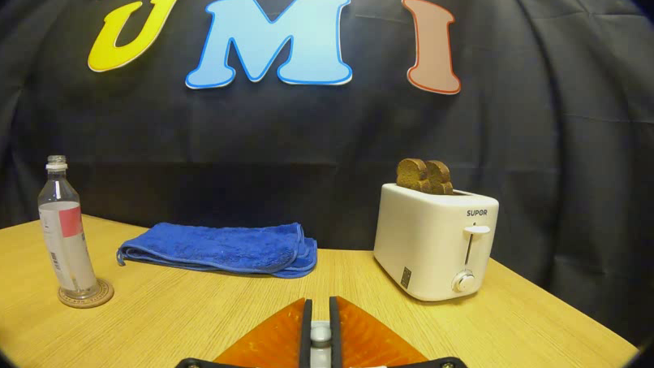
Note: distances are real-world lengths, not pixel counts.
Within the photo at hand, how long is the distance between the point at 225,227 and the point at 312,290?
0.898 feet

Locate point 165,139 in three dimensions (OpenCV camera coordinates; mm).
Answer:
(-355, -113, 479)

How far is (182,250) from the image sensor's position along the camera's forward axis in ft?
1.280

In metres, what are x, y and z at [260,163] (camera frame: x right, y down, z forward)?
(-0.134, -0.047, 0.505)

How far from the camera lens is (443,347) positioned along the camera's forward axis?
0.679ft

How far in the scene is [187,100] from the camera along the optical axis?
0.470 m

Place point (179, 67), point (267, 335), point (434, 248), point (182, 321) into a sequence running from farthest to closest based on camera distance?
point (179, 67) > point (434, 248) > point (182, 321) > point (267, 335)

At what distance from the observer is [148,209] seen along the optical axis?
510 mm

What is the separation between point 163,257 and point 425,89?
25.68 inches

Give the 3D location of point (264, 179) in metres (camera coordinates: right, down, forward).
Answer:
(-0.127, -0.011, 0.511)

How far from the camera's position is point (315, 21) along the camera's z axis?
477 millimetres

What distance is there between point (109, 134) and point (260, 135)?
16.16 inches

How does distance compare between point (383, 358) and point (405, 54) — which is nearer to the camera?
point (383, 358)

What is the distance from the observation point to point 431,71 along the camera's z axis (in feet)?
1.691

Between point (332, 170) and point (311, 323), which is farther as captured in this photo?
point (332, 170)

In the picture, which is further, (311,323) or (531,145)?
(531,145)

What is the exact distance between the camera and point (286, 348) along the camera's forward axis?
8.9 cm

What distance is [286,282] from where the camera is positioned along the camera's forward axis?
0.372 meters

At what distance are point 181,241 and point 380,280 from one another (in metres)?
0.371

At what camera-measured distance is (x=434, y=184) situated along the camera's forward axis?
372 mm

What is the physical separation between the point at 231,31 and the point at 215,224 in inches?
19.73

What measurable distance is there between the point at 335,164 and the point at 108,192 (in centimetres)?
59.9

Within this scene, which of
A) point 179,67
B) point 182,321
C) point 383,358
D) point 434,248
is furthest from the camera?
point 179,67
